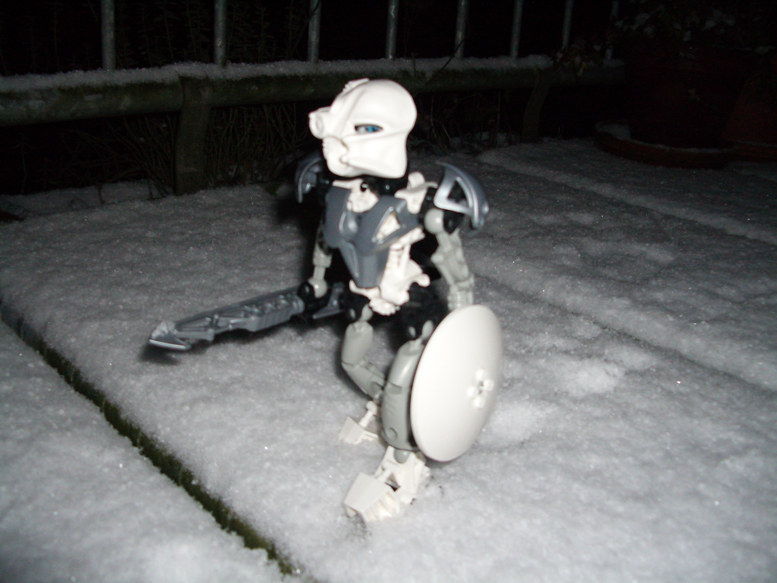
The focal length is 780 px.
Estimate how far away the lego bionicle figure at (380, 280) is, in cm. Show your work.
Edges: (398, 83), (167, 349)
Physical span ≈ 15.5 cm
Span in the image = √((398 − 167)² + (349 − 83)²) = 352 px
Depth = focal length × physical span / span in the image = 780 × 15.5 / 352 = 34.3 cm
